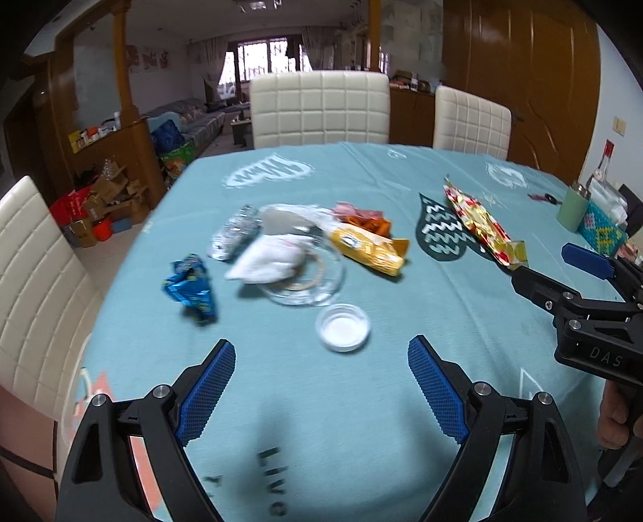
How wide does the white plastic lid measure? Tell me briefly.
Best guess: 4.4 cm.
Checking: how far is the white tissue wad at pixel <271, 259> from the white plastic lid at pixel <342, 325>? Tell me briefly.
About 8.5 cm.
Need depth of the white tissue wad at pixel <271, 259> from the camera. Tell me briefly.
The camera is 21.8 cm from the white tissue wad at pixel <271, 259>.
